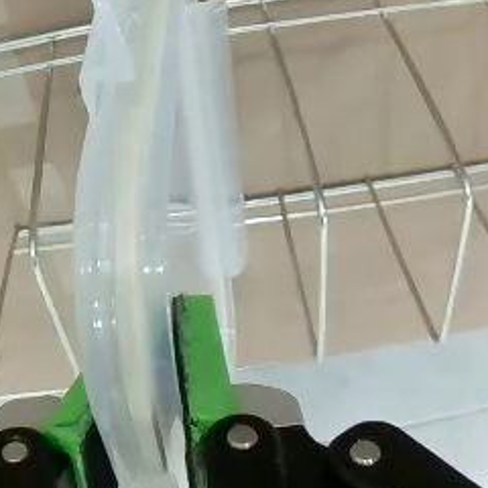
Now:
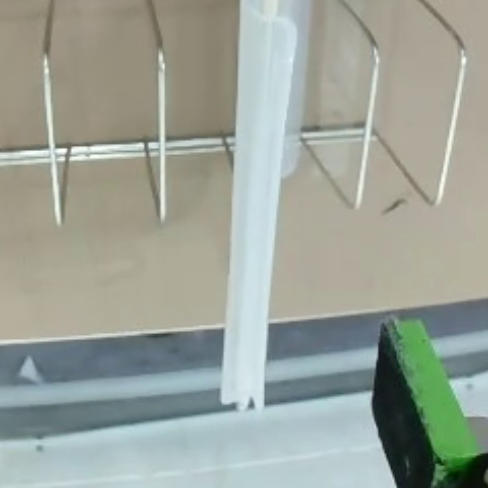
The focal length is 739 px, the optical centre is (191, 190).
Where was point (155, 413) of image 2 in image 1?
hidden
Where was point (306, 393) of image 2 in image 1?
hidden
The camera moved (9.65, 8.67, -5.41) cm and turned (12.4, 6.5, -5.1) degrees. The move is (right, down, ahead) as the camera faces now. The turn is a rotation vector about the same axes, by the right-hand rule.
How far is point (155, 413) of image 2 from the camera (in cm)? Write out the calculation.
Same point in image 1: hidden, so can't triangulate
Estimated depth: about 164.7 cm
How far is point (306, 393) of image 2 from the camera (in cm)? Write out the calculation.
Same point in image 1: hidden, so can't triangulate
Estimated depth: about 168.7 cm
